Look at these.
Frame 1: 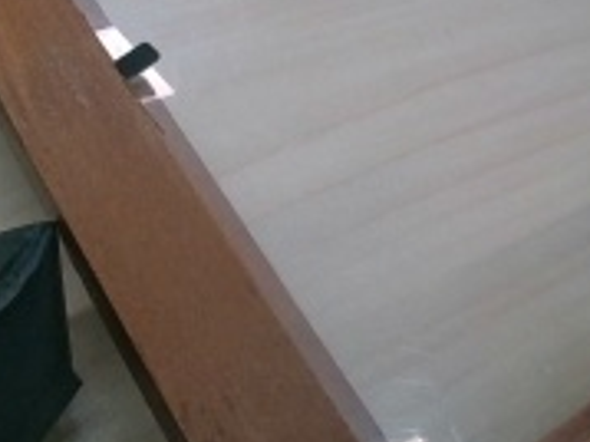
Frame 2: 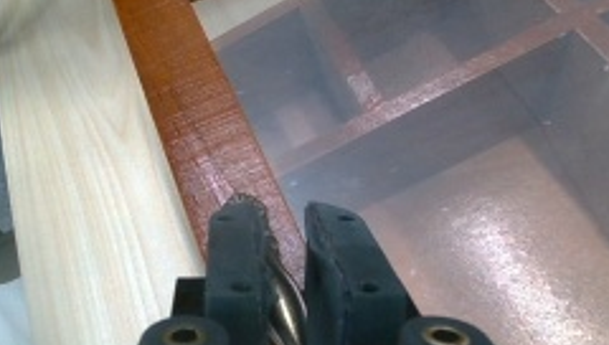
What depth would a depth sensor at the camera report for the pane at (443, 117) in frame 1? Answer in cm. 17.1
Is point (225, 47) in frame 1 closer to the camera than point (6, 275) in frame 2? yep
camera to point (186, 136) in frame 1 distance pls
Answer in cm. 14.2
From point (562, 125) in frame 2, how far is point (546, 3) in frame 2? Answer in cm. 6.2
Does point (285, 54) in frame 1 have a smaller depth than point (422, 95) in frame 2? yep
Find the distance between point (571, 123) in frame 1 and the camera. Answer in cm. 18.6
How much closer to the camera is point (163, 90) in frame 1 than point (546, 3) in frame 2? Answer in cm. 10.6
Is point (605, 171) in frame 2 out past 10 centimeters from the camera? yep
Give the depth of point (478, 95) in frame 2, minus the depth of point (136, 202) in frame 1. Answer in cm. 13.9
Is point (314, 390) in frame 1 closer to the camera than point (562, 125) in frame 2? yep
